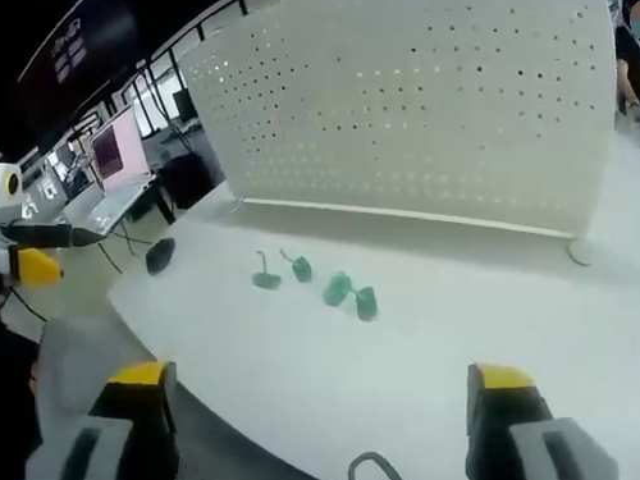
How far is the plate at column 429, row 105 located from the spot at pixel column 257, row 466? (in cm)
45.4

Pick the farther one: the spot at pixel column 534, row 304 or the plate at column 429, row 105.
plate at column 429, row 105

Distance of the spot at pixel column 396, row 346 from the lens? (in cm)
26.3

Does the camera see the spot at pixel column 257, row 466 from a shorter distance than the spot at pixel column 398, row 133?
yes

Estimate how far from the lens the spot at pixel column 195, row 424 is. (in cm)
24.7

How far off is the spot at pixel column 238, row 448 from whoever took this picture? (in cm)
21.6

